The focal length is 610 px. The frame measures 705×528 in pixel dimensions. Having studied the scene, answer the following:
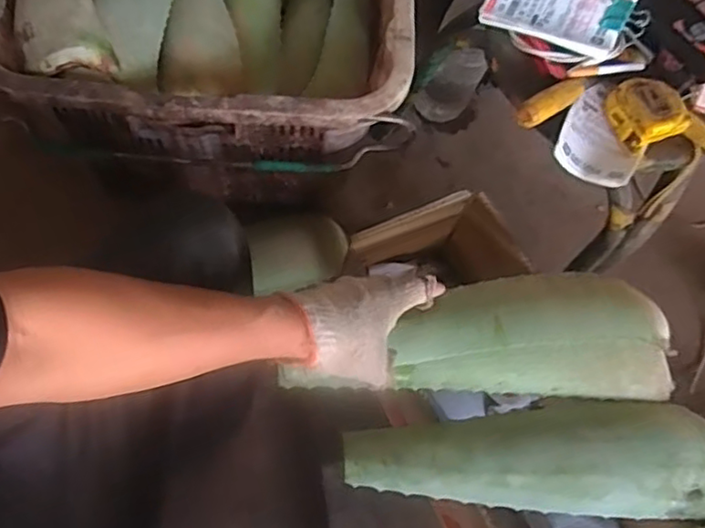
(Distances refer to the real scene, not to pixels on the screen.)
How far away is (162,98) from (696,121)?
0.538m

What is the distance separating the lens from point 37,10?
1.901 feet

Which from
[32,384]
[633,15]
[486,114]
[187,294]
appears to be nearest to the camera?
[32,384]

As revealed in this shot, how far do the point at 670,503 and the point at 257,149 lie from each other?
0.511 metres

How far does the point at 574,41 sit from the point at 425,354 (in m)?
0.373

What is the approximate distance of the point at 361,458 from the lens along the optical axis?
53.5 centimetres

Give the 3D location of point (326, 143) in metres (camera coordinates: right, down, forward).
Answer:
(-0.035, -0.142, 0.705)

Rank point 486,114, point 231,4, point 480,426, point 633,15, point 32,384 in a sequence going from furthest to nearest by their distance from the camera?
point 486,114
point 231,4
point 633,15
point 480,426
point 32,384

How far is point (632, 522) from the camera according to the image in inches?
22.18

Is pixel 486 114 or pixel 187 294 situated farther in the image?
pixel 486 114

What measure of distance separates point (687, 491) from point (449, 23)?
0.554 meters

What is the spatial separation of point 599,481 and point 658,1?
18.93 inches

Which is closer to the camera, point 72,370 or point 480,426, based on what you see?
point 72,370

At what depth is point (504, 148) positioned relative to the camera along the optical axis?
104.9 centimetres

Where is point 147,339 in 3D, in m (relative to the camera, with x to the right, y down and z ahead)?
(-0.136, 0.049, 0.389)

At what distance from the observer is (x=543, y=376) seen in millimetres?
580

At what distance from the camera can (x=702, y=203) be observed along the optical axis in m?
1.069

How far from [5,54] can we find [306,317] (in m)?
0.460

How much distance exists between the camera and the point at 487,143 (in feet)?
3.459

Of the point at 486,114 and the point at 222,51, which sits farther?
the point at 486,114

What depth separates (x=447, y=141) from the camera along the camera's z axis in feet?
3.480

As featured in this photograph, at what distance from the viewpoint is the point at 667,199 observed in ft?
2.296

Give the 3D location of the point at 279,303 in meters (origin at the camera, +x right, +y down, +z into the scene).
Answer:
(-0.059, 0.028, 0.465)
